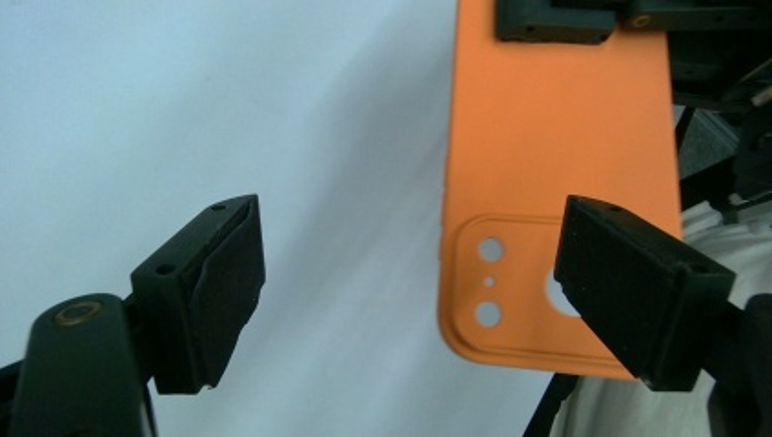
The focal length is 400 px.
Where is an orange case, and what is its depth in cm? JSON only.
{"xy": [561, 119], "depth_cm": 13.5}
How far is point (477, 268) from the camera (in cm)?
12.4
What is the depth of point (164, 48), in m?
0.21
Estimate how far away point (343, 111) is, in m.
0.23
